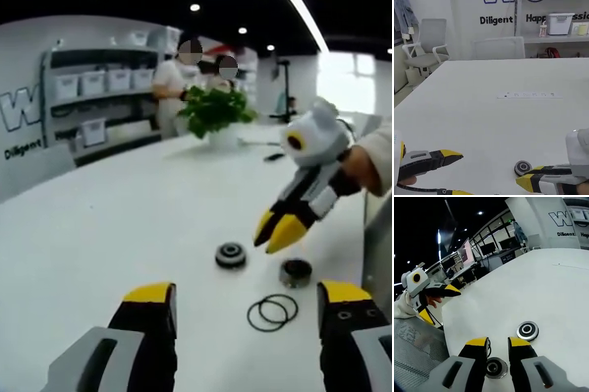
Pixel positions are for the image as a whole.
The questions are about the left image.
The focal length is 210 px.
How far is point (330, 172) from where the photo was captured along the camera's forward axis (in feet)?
0.657

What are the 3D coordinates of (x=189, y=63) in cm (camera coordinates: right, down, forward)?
(-11.6, -111.8, 152.6)

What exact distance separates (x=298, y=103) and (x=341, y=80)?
1.267 metres

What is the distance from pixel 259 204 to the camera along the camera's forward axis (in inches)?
16.83

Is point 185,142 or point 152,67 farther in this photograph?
point 152,67

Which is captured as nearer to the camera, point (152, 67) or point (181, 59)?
point (181, 59)

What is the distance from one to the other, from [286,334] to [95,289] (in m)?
0.254

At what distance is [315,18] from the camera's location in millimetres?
2422

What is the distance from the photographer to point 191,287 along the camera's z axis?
0.824ft

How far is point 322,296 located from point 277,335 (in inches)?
4.95

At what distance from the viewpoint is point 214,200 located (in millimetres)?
478

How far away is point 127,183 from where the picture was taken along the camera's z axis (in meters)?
0.659

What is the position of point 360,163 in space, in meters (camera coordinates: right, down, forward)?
(0.212, -0.042, 0.208)

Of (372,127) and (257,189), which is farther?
(372,127)

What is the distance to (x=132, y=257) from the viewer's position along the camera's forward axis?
31.8cm

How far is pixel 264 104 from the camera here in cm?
463.1

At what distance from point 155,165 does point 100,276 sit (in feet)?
1.928
